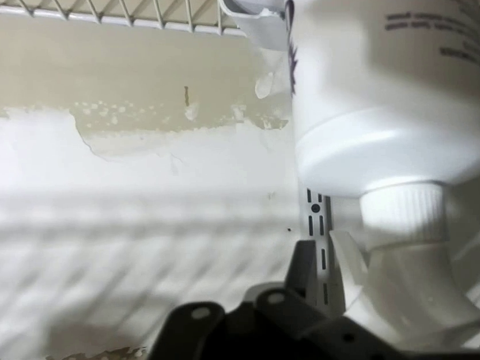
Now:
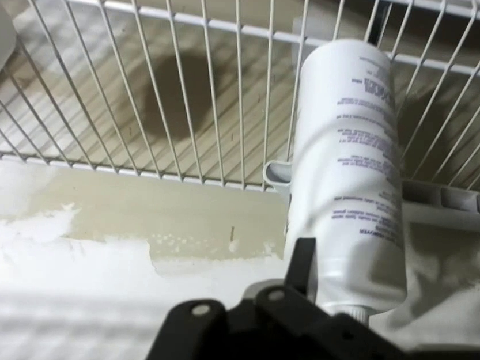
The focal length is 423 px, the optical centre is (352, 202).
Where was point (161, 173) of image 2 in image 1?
[65, 12]
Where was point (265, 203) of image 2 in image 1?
[226, 51]
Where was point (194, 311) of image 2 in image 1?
on the gripper
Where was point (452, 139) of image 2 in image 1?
out of view
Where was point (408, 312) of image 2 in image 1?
hidden
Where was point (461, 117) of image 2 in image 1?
out of view
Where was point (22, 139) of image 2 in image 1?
out of view
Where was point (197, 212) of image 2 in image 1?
[133, 67]
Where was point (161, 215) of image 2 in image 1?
[81, 74]
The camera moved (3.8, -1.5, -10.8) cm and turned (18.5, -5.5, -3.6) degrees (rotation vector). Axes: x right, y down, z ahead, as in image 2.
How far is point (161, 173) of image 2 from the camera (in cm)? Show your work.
In image 1: (65, 12)
Lens distortion: small
Corrected for the turn = (65, 12) rotated by (-18.5, 5.5, 3.6) degrees = (149, 152)
Parallax in y = 152 - 173 = -21 px
Pixels from centre = 152 - 202 = -50 px
Depth = (focal length * move down - pixels from centre * move ahead) / parallax = (423 * (-1.5) - (-50) * (-10.8)) / (-21) = (-634.5 - 540) / (-21) = -1174.5 / (-21) = 55.9 cm
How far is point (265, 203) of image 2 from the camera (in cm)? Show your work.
In image 1: (226, 51)
Lens distortion: small
Corrected for the turn = (226, 51) rotated by (-18.5, 5.5, 3.6) degrees = (280, 190)
Parallax in x = 280 - 265 = 15 px
Pixels from centre = 280 - 352 = -72 px
Depth = (focal length * move right - pixels from centre * move ahead) / parallax = (423 * 3.8 - (-72) * (-10.8)) / 15 = (1607.4 - 777.6) / 15 = 829.8 / 15 = 55.3 cm
